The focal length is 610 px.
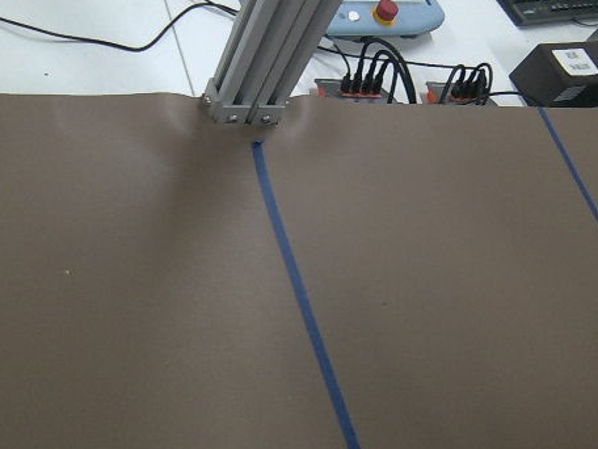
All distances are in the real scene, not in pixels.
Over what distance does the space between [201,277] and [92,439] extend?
0.137 meters

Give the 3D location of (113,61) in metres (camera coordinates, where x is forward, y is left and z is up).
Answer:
(0.665, 0.201, 0.177)

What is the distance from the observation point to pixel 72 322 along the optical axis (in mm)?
402

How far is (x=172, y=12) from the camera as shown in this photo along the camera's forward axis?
73.6cm

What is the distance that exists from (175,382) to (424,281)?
242 millimetres

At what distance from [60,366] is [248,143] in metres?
0.246

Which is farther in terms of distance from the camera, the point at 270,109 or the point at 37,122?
the point at 270,109

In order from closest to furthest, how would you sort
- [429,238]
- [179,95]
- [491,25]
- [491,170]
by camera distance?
1. [179,95]
2. [429,238]
3. [491,170]
4. [491,25]

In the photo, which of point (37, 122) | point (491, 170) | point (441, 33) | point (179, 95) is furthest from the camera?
point (441, 33)

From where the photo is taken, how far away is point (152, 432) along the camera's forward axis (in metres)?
0.387

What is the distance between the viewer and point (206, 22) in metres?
0.749

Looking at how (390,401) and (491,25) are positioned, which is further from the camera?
(491,25)

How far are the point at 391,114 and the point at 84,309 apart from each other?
371mm

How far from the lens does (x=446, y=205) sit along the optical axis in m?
0.600

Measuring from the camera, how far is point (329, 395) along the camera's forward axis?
1.473ft

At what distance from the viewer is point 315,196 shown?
1.769 feet

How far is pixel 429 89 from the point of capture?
83.9cm

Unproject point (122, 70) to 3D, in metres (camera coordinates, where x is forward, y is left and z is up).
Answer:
(0.664, 0.191, 0.166)

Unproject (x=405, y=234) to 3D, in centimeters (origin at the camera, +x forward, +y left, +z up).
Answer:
(56.0, -9.8, -0.9)

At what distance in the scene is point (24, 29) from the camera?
640mm

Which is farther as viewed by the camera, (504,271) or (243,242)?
(504,271)

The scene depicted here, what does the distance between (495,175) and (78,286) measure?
44.2cm

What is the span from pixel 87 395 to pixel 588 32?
3.608 ft
